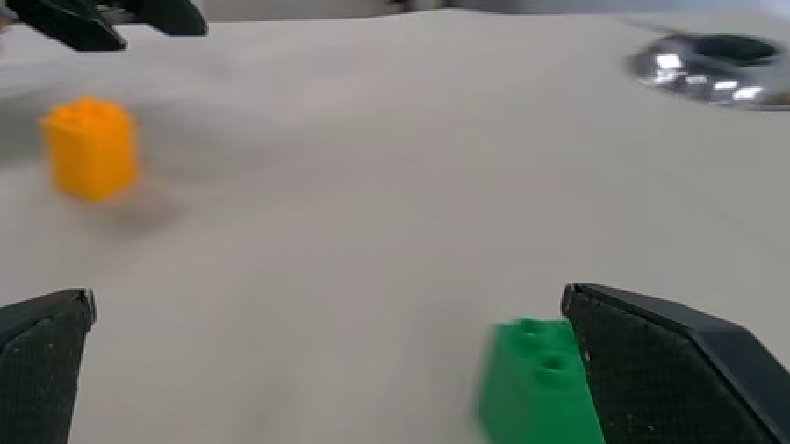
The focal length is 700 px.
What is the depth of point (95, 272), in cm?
29.9
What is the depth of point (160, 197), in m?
0.353
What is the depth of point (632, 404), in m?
0.084
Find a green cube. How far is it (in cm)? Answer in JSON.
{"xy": [539, 422], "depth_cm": 19.5}
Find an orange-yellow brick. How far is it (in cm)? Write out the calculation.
Location: (90, 134)
Edges: (83, 97), (100, 199)
Apparent size = sqrt((100 - 83)^2 + (199 - 97)^2) = 103 px
Real size: about 5.0 cm
Distance from the camera = focal length * real size / apparent size = 700 * 5.0 / 103 = 34.0 cm
